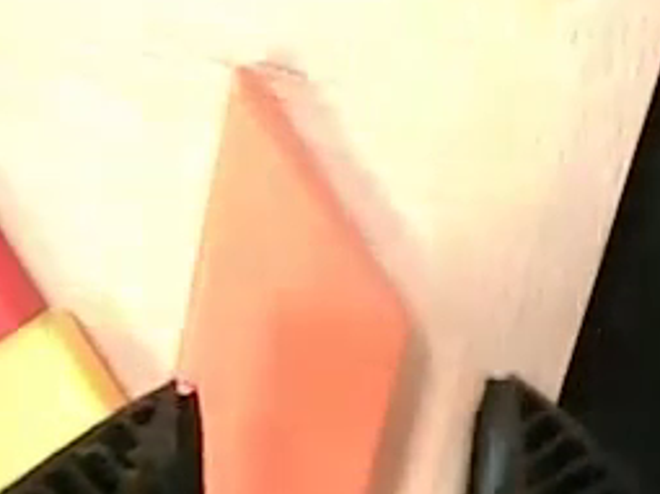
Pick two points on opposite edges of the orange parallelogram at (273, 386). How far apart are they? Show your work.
Real size ≈ 2.6 cm
Endpoints: (185, 369), (391, 409)
Apparent size = √((391 − 185)² + (409 − 369)²) = 210 px
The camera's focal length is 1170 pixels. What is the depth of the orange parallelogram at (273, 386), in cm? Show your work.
Depth = focal length × real size / apparent size = 1170 × 2.6 / 210 = 14.5 cm
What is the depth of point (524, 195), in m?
0.139
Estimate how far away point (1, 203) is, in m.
0.145
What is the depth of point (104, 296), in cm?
14.7
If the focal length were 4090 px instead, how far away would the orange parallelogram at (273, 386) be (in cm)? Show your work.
Depth = focal length × real size / apparent size = 4090 × 2.6 / 210 = 50.6 cm
